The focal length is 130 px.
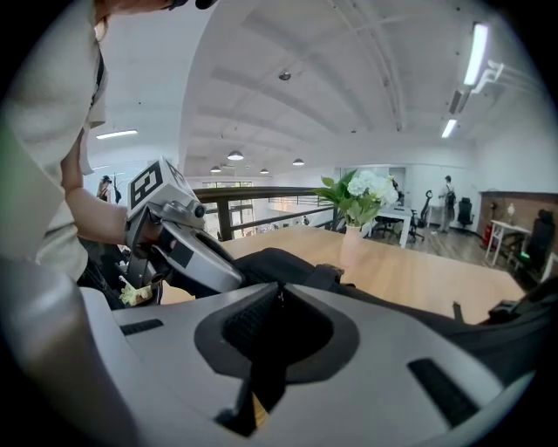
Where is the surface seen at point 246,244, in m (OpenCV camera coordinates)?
(-0.156, 0.107, 0.589)

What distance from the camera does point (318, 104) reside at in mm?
2977

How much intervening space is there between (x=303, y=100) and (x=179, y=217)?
4384 millimetres

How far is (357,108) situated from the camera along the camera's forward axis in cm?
288.1

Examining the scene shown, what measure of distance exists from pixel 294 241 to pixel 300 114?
4.623 meters

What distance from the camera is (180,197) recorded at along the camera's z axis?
0.446 feet

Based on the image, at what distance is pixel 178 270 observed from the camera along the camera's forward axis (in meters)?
0.102

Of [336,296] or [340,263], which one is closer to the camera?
[336,296]

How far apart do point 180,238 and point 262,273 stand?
0.089 metres

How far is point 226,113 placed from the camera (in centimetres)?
309.8

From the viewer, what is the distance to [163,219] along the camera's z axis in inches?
4.37

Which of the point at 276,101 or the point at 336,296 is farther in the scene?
the point at 276,101

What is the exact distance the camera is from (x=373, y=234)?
104.27 inches

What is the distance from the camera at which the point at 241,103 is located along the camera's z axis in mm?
2821

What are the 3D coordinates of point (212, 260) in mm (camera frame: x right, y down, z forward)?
(-63, 37, 111)

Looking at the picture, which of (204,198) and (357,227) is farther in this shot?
(204,198)

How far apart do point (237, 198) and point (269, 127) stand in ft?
15.033

